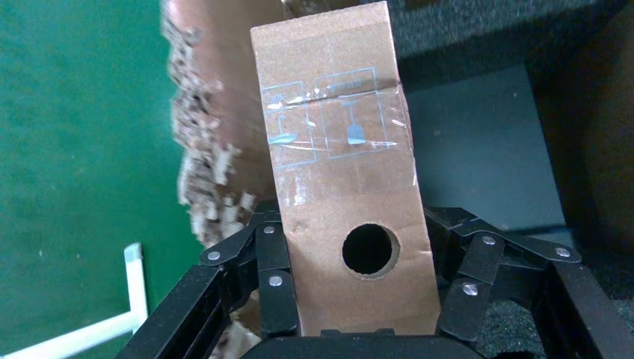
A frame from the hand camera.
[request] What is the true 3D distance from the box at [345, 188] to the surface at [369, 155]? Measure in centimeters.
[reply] 1.5 cm
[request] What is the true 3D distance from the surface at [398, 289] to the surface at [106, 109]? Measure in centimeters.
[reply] 29.3 cm
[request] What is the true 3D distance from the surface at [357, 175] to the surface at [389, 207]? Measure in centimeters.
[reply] 1.7 cm
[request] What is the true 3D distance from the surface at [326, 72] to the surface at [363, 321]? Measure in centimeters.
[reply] 9.4 cm
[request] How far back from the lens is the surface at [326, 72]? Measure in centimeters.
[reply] 12.2 cm
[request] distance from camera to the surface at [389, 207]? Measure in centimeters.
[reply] 12.1 cm
